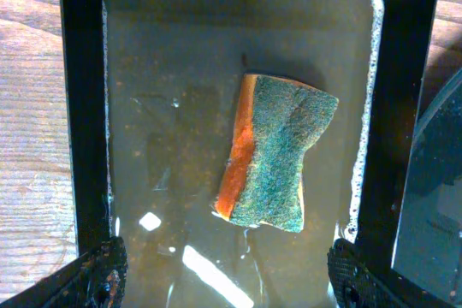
How deep is the orange-and-green sponge near (273, 154) relative to the fingertips, in the gripper's pointing direction?
Answer:
Roughly 0.073 m.
what in-plane offset gets the end effector aligned with the orange-and-green sponge near (273, 154) in the wrist cam view
Answer:
Adjust 0.027 m to the right and 0.002 m up.
